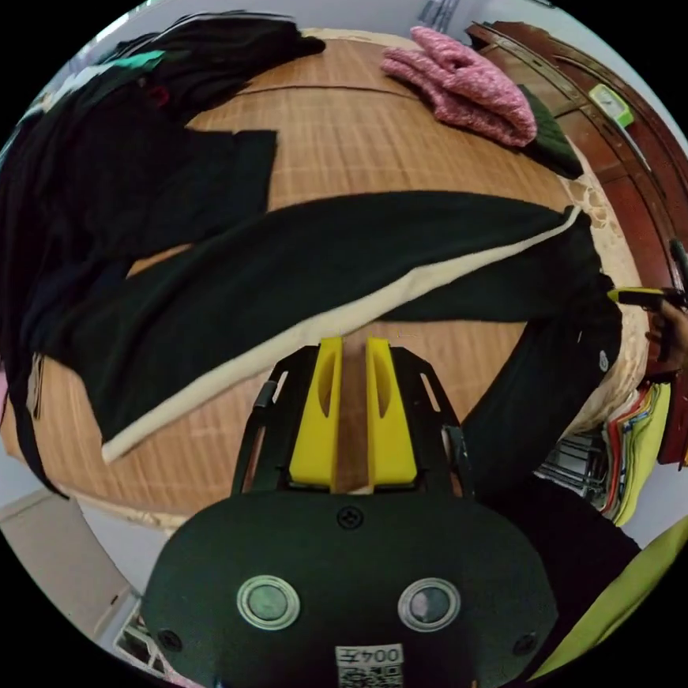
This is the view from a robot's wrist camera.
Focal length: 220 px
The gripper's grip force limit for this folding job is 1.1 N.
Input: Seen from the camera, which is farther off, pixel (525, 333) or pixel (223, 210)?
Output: pixel (525, 333)
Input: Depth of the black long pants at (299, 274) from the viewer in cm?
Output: 23.1 cm
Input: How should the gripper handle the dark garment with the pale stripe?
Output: Pinch an edge, lift gently, and keep it from bunching
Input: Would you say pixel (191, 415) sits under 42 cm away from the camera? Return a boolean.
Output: true
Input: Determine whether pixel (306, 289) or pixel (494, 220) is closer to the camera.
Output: pixel (306, 289)
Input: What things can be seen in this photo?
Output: Dark clothes, a pink fabric item, a table, a green-framed clock, a gripper
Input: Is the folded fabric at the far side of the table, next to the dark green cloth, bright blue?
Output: No, it is pink
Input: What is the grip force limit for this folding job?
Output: 1.1 N
